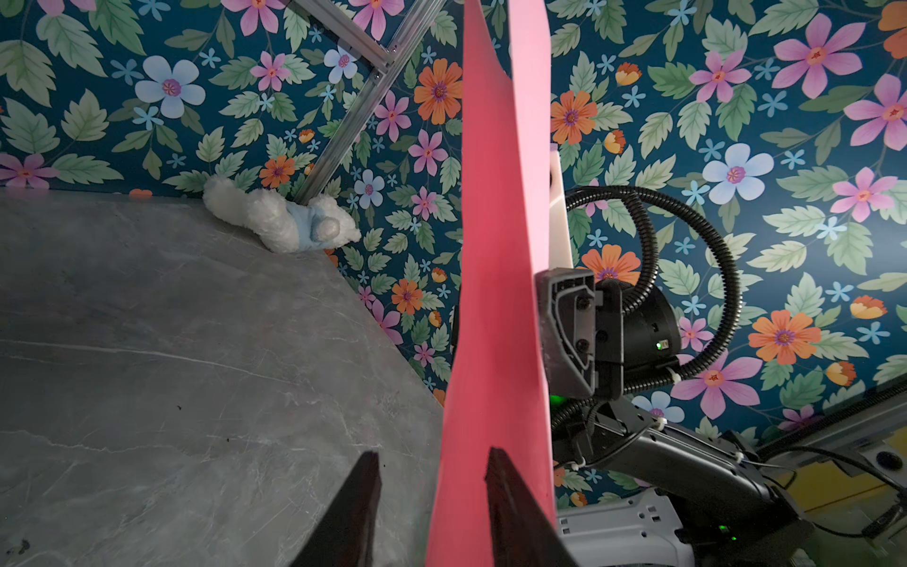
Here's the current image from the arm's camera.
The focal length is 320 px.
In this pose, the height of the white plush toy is 13.8 centimeters.
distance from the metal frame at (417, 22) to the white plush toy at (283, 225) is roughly 46.4 centimeters
